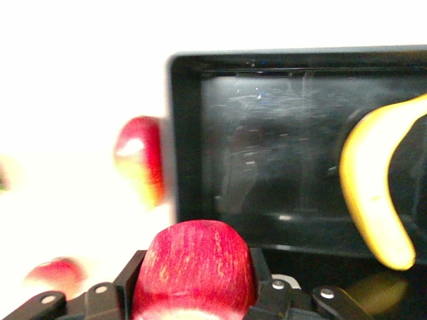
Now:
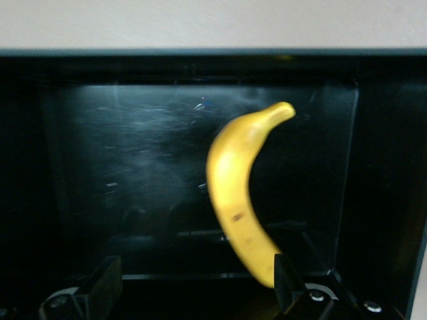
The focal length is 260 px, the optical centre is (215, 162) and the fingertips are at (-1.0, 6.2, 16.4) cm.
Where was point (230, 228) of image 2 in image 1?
[365, 208]
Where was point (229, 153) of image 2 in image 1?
[375, 139]
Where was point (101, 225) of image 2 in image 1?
[236, 197]
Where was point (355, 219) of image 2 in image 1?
out of view
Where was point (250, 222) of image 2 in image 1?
[386, 204]
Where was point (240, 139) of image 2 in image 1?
[388, 126]
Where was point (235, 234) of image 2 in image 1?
[369, 214]
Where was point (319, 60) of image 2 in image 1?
out of view
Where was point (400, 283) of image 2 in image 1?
out of view
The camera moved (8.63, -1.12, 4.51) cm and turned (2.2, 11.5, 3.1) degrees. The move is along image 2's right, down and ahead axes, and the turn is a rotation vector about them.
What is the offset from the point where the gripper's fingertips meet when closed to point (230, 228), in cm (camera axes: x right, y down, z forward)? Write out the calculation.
Match in image 1: (365, 208)
Lens distortion: small
Without the rotation = (365, 208) rotated by (-2.2, -11.5, -3.1) degrees = (305, 208)
Shift in x = 305 − 230 = 75 px
Pixels from centre = 305 − 215 = 90 px
Depth = (focal length × move right − pixels from centre × move ahead) ÷ shift = (260 × 8.63 − 90 × 4.51) ÷ 75 = (2243.8 − 405.9) ÷ 75 = 1837.9 ÷ 75 = 24.5 cm
Right of the camera = (x − centre x) × depth ÷ focal length = (230 − 215) × 24.5 ÷ 260 = 1.4 cm
Down from the camera = (y − centre y) × depth ÷ focal length = (228 − 162) × 24.5 ÷ 260 = 6.2 cm
From the fingertips = (right, down, depth) − fingertips = (1.4, 6.2, 24.5) − (-1.0, 6.2, 16.4) = (2.4, 0.0, 8.1) cm
Would closing now pinch that exact spot? no
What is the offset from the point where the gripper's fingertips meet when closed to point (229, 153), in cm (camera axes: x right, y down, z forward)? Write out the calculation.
Match in image 1: (375, 139)
Lens distortion: small
Without the rotation = (375, 139) rotated by (-2.2, -11.5, -3.1) degrees = (309, 144)
Shift in x = 309 − 229 = 80 px
Pixels from centre = 309 − 215 = 94 px
Depth = (focal length × move right − pixels from centre × move ahead) ÷ shift = (260 × 8.63 − 94 × 4.51) ÷ 80 = (2243.8 − 423.94) ÷ 80 = 1819.86 ÷ 80 = 22.7 cm
Right of the camera = (x − centre x) × depth ÷ focal length = (229 − 215) × 22.7 ÷ 260 = 1.2 cm
Down from the camera = (y − centre y) × depth ÷ focal length = (153 − 162) × 22.7 ÷ 260 = -0.8 cm
From the fingertips = (right, down, depth) − fingertips = (1.2, -0.8, 22.7) − (-1.0, 6.2, 16.4) = (2.2, -7.0, 6.3) cm
Would closing now pinch that exact spot? no
